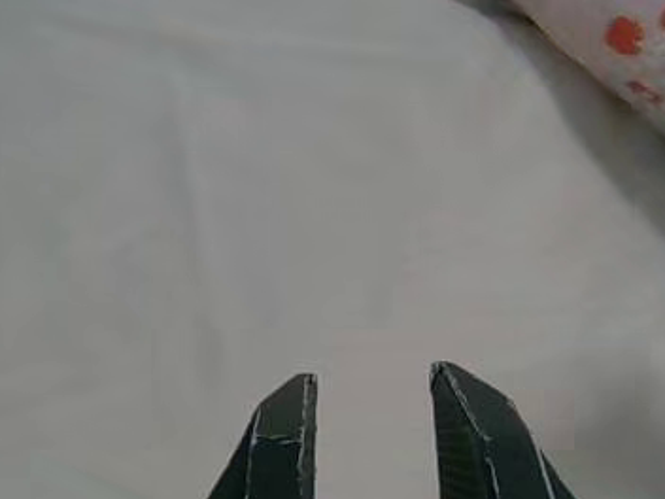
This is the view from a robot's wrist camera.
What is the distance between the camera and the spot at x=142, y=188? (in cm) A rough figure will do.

Approximately 45cm

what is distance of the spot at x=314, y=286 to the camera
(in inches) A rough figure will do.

Approximately 16in

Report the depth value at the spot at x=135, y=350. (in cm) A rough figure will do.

Approximately 37cm

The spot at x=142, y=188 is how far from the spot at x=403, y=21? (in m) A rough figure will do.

Approximately 0.23m

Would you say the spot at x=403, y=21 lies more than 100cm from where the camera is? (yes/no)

No

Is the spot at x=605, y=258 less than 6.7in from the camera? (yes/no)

No

